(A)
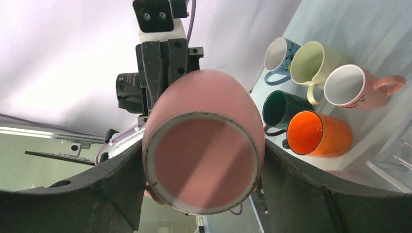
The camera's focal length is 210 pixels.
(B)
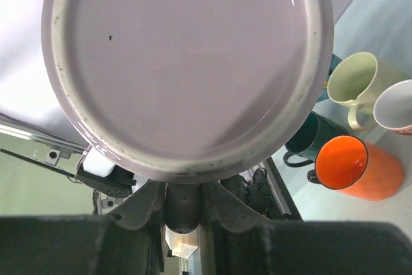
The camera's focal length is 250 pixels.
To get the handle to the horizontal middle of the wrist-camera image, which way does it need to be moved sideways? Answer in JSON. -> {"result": "left"}
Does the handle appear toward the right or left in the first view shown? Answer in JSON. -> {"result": "right"}
